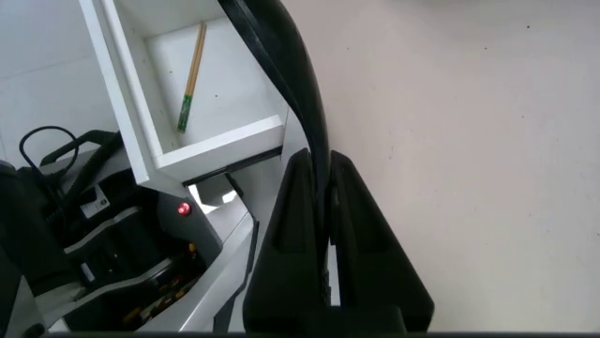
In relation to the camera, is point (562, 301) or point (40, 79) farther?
point (40, 79)

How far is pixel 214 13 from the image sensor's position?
62.0cm

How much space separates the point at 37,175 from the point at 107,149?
154 millimetres

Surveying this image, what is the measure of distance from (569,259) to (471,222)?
0.065 meters

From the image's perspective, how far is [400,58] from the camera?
187mm

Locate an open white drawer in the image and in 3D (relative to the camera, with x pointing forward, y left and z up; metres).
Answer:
(117, 103), at (0.424, 0.253, 0.095)

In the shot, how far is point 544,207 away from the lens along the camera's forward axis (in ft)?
0.593

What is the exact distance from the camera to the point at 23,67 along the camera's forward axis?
102.1 centimetres

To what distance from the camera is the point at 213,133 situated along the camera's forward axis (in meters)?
0.594

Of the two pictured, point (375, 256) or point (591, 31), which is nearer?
point (375, 256)

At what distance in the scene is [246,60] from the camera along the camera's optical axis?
61.8cm

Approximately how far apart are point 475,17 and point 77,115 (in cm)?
117.3

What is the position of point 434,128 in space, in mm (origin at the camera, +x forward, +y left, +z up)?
(181, -82, 26)

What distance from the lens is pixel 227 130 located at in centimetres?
59.6

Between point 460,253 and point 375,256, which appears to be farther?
point 460,253

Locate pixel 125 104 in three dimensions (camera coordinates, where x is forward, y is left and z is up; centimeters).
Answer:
(42.5, 24.3, 9.4)

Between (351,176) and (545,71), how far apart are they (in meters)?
0.185

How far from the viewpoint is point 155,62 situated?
61.6 centimetres
